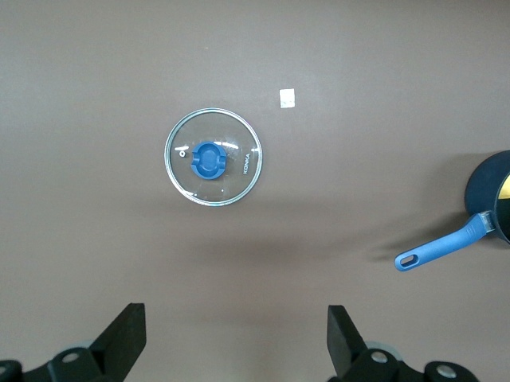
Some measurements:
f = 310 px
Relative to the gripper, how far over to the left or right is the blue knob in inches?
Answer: 2.7 in left
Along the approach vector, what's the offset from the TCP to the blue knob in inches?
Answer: About 13.7 in
